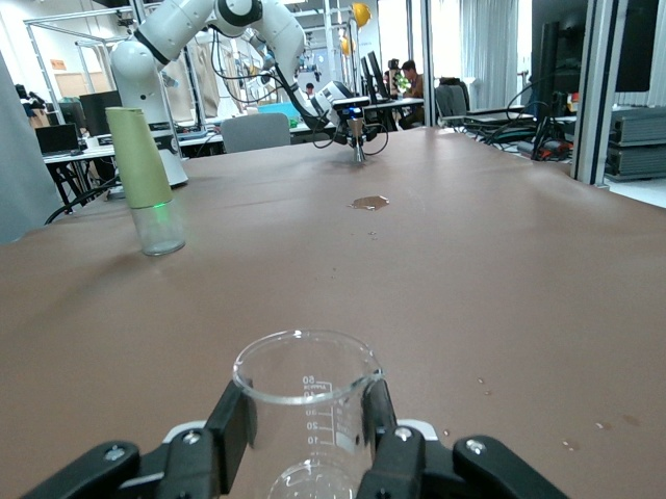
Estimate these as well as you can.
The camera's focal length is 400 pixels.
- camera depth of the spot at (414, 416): 290 mm
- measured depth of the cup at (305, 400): 131 mm
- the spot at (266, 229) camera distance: 736 mm
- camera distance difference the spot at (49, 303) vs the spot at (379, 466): 448 mm
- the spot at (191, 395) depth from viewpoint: 339 mm
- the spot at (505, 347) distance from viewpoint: 348 mm
